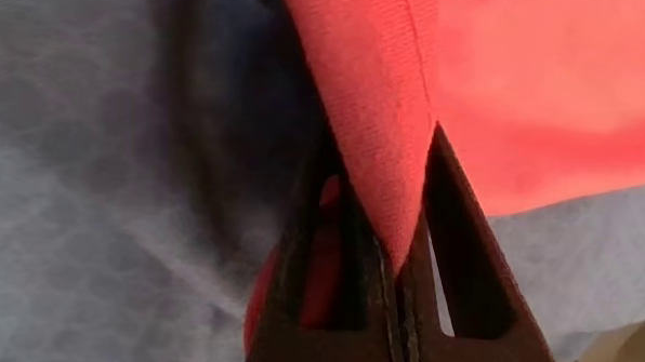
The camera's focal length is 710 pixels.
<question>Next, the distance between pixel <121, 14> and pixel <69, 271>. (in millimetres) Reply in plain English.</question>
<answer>About 56 mm, straight-line.</answer>
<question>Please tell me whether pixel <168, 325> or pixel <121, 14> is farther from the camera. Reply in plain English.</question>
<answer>Pixel <168, 325> is further away.</answer>
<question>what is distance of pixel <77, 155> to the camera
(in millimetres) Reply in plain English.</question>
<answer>105 mm from the camera.</answer>
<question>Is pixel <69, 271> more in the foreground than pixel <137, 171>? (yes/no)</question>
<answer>No.</answer>
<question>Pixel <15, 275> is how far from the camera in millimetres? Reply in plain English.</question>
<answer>Pixel <15, 275> sits about 130 mm away.</answer>
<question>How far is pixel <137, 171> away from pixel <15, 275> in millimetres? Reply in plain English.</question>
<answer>Best guess: 38 mm.</answer>
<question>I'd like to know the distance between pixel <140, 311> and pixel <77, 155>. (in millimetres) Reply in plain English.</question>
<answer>Somewhere around 44 mm.</answer>
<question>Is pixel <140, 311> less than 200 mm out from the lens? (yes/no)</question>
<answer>Yes.</answer>
